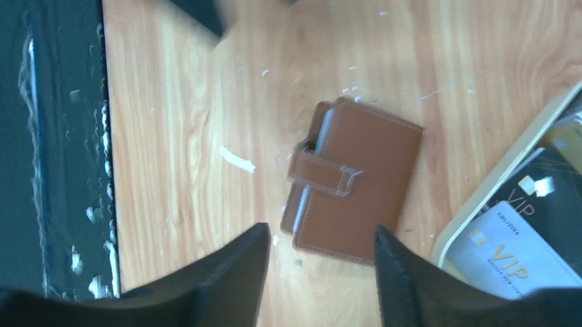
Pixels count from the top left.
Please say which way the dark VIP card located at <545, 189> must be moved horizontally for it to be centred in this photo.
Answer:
left
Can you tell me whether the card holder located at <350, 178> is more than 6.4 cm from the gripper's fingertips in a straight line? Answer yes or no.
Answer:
yes
